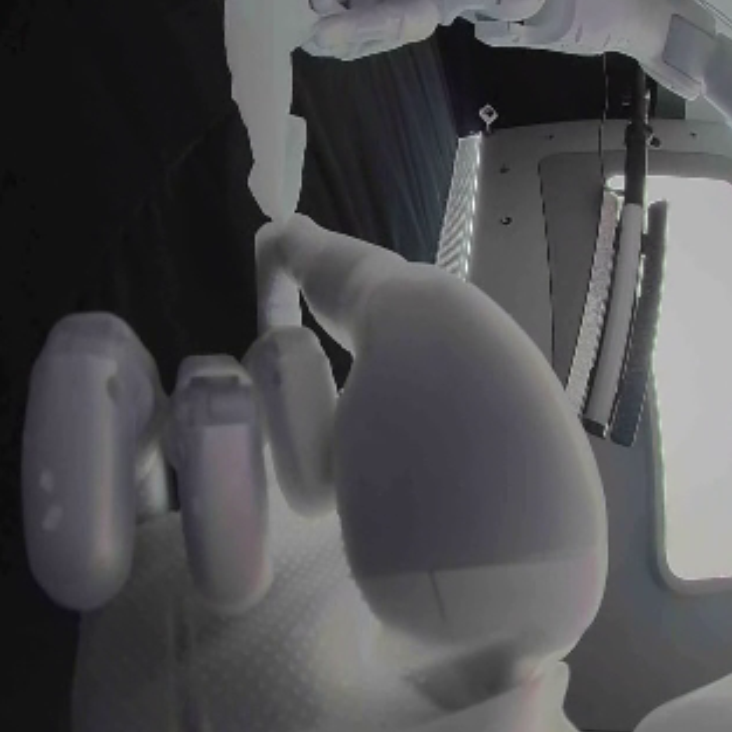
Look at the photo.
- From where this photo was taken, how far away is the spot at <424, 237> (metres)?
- 1.909 metres
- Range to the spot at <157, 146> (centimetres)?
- 46.8 centimetres
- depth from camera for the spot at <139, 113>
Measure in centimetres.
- 41.6 centimetres
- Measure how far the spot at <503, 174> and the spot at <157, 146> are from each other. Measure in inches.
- 97.0 inches
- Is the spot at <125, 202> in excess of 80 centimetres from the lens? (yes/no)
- no
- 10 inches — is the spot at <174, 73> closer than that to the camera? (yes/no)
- no
